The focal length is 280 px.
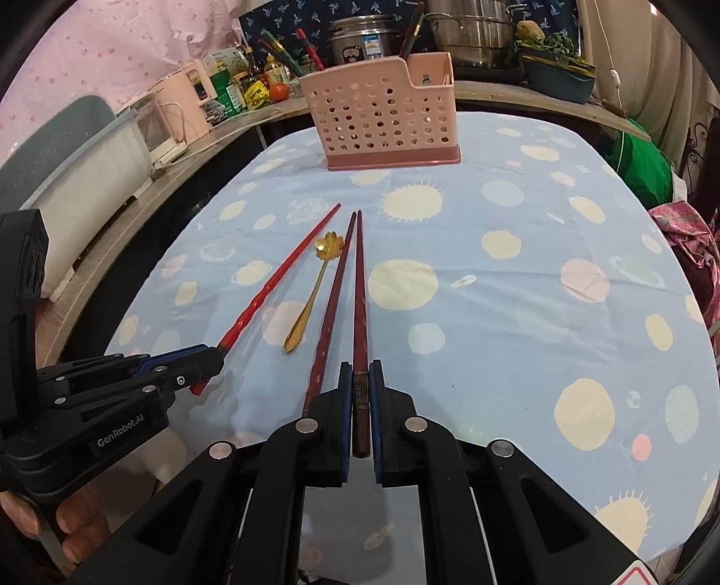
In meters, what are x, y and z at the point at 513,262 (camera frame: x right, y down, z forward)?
(0.122, -0.032, 0.199)

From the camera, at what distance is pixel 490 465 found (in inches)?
2.38

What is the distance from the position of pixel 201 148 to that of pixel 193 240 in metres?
0.314

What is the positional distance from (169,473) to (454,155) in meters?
0.447

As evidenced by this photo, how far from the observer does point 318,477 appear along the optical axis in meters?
0.065

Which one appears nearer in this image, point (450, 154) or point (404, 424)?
point (404, 424)

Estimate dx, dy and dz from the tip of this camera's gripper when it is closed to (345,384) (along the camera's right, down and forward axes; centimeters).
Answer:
(-0.7, -0.5, -2.6)

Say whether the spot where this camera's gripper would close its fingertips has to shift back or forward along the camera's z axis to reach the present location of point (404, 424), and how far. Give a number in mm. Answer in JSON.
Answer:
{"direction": "back", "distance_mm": 51}

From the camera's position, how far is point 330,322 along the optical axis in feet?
0.664

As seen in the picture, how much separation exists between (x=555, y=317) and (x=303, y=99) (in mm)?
895

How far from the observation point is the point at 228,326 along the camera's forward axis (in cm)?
22.5

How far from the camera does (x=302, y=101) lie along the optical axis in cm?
66.8

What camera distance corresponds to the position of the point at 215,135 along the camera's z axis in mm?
544

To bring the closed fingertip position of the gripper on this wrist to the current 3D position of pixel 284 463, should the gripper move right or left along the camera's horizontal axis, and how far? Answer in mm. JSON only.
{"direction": "left", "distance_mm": 21}

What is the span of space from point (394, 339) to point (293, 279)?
4.33 inches

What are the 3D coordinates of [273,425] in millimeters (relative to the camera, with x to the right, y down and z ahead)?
(-57, 80, 163)

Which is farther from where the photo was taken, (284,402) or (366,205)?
(366,205)

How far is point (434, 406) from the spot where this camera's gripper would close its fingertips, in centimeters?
5.3

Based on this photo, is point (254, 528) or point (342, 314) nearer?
point (254, 528)

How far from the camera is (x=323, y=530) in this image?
11.6 centimetres

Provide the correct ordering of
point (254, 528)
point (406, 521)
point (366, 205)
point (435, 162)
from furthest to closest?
point (435, 162) > point (366, 205) > point (406, 521) > point (254, 528)

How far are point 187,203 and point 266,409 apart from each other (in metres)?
0.634

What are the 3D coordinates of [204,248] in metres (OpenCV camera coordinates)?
(-0.205, -0.070, 0.318)

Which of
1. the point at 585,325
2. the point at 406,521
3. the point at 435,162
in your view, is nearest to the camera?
the point at 406,521

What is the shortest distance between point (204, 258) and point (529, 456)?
0.371 metres

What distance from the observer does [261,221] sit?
1.047ft

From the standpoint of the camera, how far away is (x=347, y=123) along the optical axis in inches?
11.81
